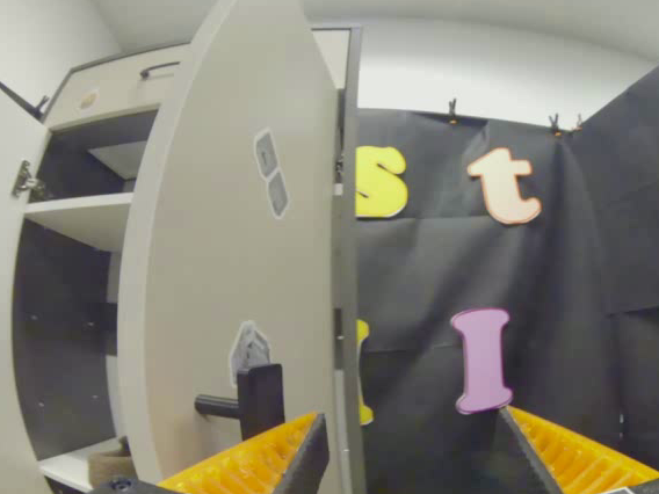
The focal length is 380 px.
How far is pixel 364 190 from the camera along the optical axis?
1009 mm

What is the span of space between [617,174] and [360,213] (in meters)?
0.778

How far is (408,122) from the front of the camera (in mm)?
1097

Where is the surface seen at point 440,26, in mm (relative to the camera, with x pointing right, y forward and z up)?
(454, 1402, 1195)

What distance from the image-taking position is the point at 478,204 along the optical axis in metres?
0.969

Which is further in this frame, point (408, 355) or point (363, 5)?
point (363, 5)

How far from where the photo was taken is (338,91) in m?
0.439

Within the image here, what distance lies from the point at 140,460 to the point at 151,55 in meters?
0.660

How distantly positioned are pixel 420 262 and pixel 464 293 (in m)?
0.146

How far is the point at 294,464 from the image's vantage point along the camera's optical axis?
104 mm

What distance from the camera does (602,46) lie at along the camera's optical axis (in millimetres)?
1457

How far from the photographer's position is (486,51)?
131.5cm

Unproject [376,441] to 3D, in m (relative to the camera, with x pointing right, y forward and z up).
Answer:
(0.095, 0.788, -0.536)

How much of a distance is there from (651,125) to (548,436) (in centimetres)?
109.9

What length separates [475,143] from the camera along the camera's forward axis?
106.9 centimetres

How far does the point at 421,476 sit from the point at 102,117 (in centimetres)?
110.2

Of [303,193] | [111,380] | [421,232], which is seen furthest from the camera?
[421,232]

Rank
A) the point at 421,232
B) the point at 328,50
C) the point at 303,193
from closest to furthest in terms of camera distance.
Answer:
the point at 303,193 → the point at 328,50 → the point at 421,232

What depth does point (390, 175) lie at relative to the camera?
3.362ft

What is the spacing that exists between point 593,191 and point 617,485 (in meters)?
1.156

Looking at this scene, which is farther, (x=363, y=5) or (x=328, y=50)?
(x=363, y=5)

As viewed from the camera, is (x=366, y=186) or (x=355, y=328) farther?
(x=366, y=186)

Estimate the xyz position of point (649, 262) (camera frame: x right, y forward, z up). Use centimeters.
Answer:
(81.9, 69.9, -3.5)
